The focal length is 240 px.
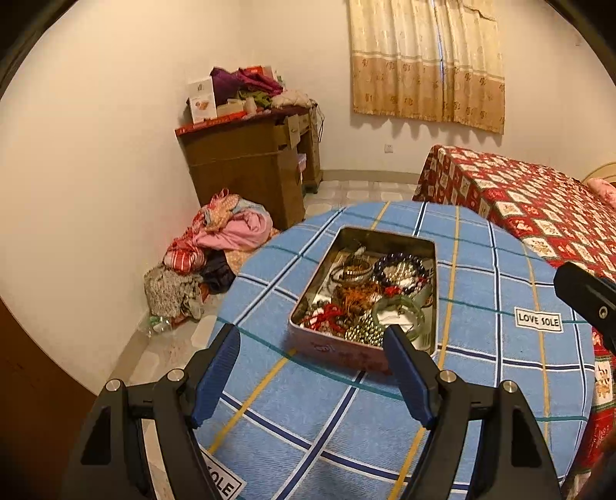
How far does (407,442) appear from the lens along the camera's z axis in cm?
15.1

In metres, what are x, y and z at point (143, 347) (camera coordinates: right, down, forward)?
(-0.815, 0.405, 0.894)

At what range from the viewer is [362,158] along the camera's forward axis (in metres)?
2.099

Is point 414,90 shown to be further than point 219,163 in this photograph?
Yes

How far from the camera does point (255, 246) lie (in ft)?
3.814

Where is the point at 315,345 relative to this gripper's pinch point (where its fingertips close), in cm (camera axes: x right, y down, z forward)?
(0.5, 4.6, 9.7)

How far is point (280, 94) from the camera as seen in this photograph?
1285 mm

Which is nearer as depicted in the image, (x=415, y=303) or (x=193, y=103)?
(x=415, y=303)

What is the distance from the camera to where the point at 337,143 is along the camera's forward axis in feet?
6.732

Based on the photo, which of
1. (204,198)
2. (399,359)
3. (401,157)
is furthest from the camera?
(401,157)

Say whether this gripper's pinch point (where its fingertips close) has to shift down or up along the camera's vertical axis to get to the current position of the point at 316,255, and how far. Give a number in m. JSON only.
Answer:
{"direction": "up", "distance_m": 0.050}

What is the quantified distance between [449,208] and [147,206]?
3.988ft

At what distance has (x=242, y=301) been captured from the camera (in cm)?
30.5

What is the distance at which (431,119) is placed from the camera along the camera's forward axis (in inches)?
63.41

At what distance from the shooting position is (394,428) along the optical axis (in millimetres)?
166

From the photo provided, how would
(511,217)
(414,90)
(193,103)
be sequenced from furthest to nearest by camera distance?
(414,90) > (193,103) > (511,217)

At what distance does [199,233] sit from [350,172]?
166.1cm

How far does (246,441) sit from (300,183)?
1.480m

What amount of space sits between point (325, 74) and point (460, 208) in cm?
195.3

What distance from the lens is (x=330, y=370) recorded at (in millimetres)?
225

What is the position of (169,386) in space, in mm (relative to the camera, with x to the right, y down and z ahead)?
(-49, 42, 63)

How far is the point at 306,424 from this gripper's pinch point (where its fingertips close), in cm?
11.8

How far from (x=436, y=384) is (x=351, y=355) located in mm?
154

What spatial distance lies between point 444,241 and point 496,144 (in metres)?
2.316

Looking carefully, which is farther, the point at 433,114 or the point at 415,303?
the point at 433,114

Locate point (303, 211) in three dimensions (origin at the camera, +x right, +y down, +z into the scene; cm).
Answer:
(-4.6, -37.3, 161.7)

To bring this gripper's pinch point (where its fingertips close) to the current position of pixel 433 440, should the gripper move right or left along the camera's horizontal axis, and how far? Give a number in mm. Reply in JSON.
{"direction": "right", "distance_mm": 34}
